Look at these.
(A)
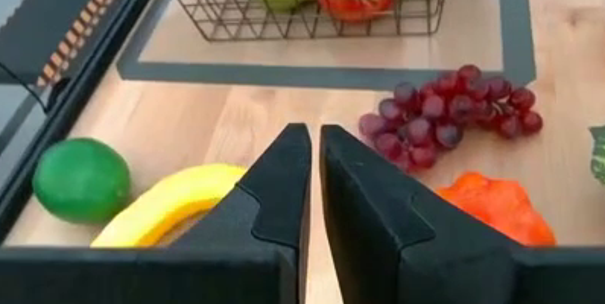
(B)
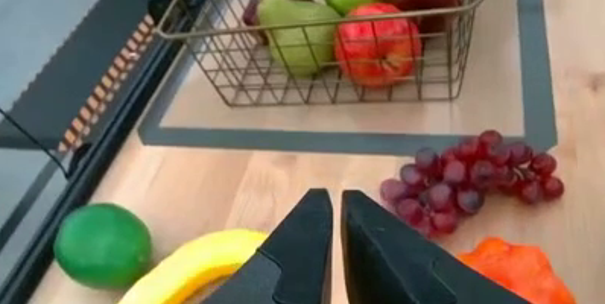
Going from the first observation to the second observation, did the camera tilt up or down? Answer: up
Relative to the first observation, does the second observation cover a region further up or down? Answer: up
